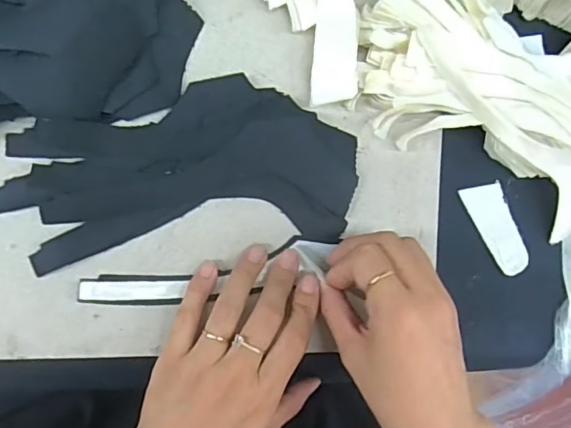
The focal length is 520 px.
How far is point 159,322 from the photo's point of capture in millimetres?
327

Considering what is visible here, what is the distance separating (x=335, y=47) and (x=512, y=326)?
0.227 m

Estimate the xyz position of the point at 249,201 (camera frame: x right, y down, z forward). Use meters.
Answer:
(-0.023, -0.008, 0.334)

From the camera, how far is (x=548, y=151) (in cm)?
31.8

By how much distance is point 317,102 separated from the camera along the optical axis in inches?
12.85

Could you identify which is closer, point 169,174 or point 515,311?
point 169,174

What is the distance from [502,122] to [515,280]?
115 mm

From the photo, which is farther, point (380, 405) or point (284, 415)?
point (284, 415)

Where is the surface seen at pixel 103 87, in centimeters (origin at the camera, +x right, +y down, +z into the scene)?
(-10.7, -7.5, 31.2)

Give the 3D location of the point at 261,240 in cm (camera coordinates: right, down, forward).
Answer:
(-1.6, 1.7, 33.9)

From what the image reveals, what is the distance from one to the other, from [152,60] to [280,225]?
5.04 inches

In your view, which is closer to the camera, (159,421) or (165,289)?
(159,421)

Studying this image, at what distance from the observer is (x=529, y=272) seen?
1.172 ft

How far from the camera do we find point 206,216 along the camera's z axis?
33.2 centimetres

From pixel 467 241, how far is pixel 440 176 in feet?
0.161

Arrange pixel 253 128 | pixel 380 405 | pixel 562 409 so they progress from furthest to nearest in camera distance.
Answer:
pixel 562 409 → pixel 253 128 → pixel 380 405

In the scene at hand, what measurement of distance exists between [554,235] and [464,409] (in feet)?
0.491

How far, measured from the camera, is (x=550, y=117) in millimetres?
322

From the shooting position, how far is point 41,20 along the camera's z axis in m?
0.306

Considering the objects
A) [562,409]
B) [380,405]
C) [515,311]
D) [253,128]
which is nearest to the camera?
[380,405]

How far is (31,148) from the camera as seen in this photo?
1.041ft

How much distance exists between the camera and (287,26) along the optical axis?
13.07 inches

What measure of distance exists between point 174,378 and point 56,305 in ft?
0.283
